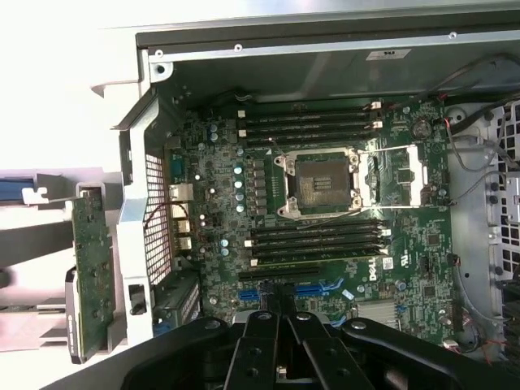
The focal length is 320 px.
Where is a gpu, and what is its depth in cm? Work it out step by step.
Location: (91, 268)
Endpoints: (91, 356), (94, 187)
Size in pixels = sqrt((94 - 91)**2 + (356 - 187)**2) = 169 px
Actual size ~ 16.5 cm
Distance from the camera = focal length * actual size / size in pixels = 320 * 16.5 / 169 = 31.2 cm
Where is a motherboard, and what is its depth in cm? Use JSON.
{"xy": [325, 203], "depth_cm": 35.0}
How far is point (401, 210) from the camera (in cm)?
35.4
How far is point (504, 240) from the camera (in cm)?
35.8
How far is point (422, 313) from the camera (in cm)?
35.7
